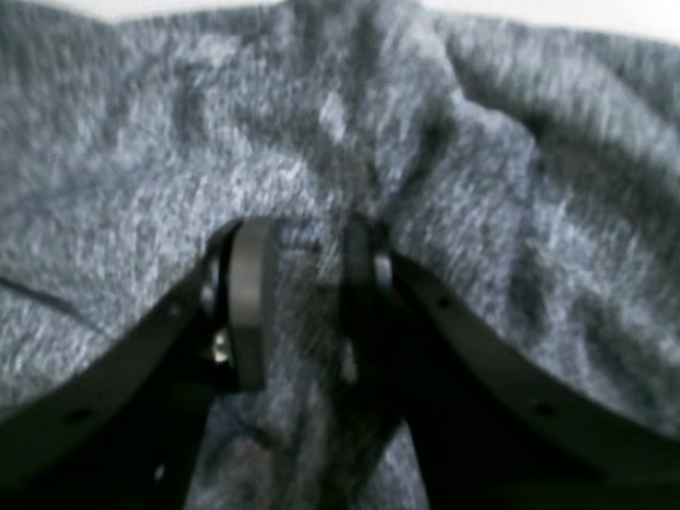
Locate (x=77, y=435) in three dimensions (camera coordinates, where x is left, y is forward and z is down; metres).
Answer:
(0.034, 0.049, 0.024)

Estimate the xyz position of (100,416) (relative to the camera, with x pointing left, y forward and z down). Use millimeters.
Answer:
(34, 53, 23)

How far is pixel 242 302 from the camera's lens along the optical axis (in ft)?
0.271

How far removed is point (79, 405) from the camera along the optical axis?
0.055 meters

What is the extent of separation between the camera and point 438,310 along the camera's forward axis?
0.258 ft

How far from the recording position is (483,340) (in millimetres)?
72

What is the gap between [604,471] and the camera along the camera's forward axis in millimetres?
48

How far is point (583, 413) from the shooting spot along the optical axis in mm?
59

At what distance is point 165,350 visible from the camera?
0.067 metres

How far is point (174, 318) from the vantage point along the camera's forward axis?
0.076m

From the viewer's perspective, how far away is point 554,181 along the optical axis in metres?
0.116
